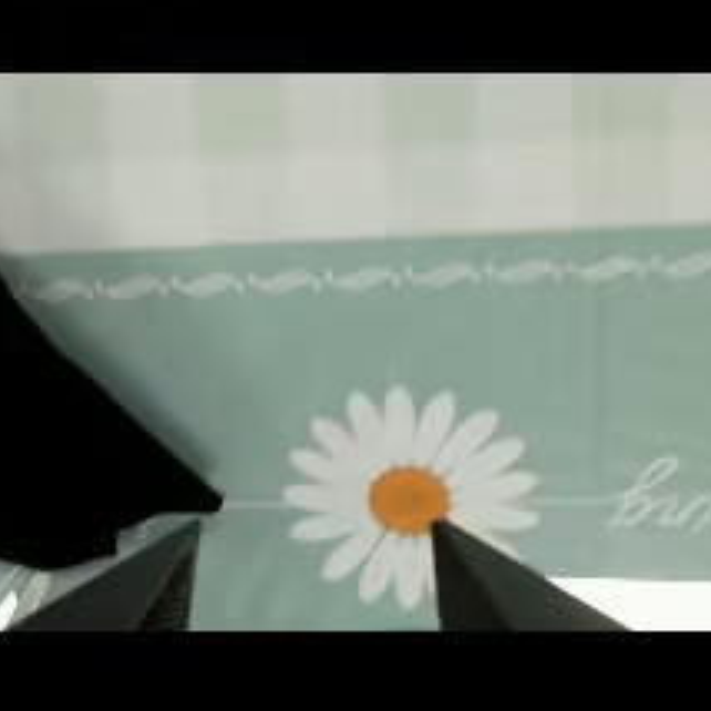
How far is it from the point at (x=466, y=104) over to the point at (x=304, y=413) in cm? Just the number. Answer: 15.6
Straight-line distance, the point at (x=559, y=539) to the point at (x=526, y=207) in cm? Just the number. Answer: 16.2
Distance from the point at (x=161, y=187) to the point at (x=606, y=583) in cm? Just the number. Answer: 29.0
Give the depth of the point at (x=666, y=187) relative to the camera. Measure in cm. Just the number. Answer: 34.4
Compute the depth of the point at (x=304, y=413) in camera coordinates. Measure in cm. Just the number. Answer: 36.5
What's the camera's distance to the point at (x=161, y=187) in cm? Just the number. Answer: 34.2
